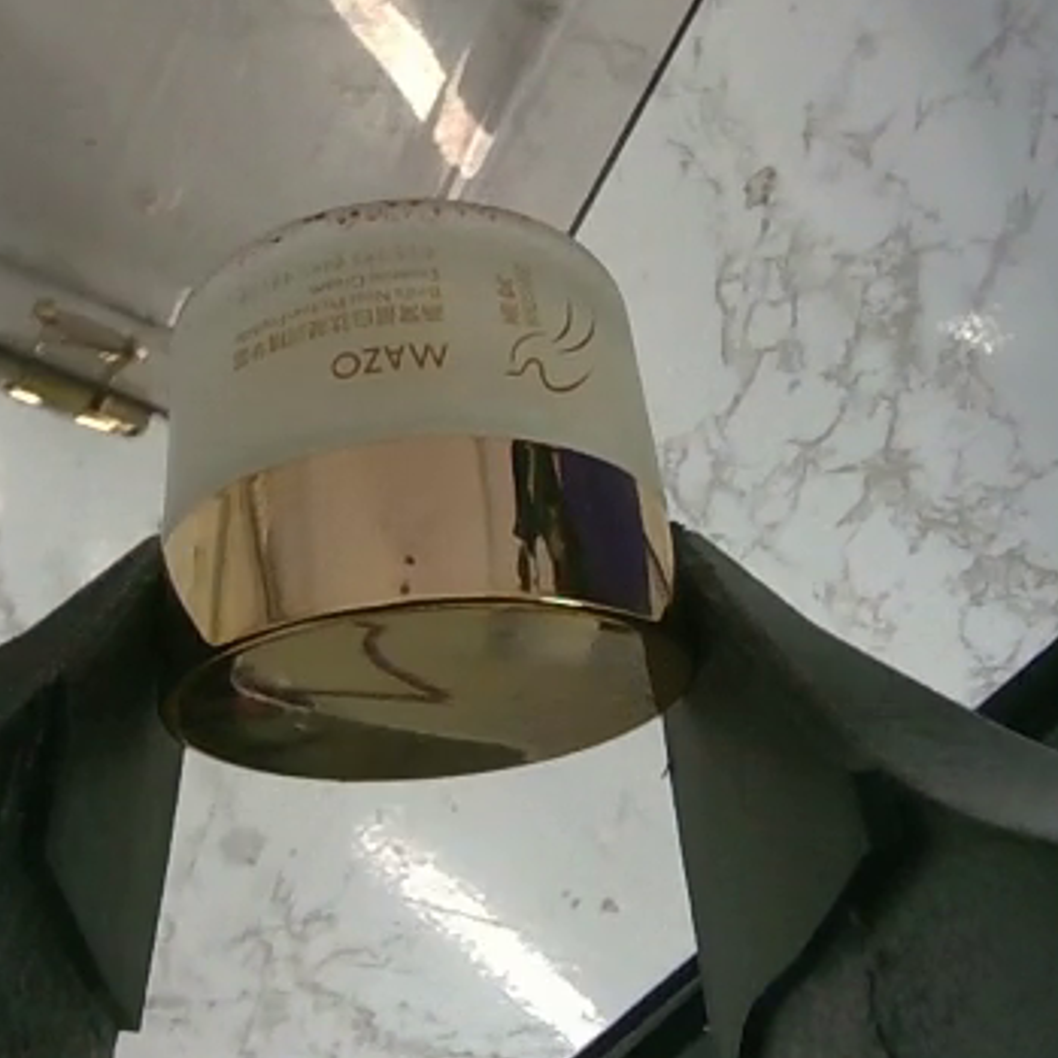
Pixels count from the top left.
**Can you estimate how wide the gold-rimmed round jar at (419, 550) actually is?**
I'd estimate 4.9 centimeters.

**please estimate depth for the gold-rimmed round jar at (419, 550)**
The gold-rimmed round jar at (419, 550) sits about 9.9 centimeters away.

